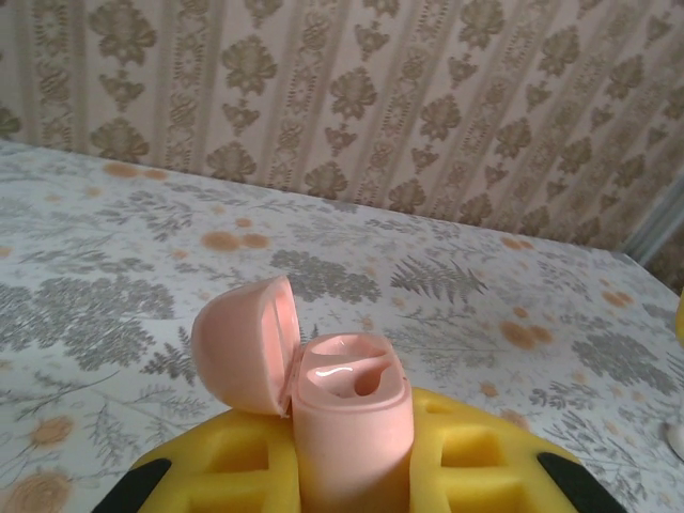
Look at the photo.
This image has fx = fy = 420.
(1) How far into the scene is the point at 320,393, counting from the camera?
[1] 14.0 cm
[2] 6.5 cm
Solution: 2
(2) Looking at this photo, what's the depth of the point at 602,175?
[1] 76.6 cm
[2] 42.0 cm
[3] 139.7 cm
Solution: 1
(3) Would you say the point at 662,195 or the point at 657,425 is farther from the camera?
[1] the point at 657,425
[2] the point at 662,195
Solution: 2
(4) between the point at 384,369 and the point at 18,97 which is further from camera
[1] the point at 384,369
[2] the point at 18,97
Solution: 2
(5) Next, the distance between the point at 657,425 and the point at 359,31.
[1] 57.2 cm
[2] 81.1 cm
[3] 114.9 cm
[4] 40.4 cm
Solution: 1
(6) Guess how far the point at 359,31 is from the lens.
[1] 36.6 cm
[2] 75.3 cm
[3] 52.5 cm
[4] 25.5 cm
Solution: 3
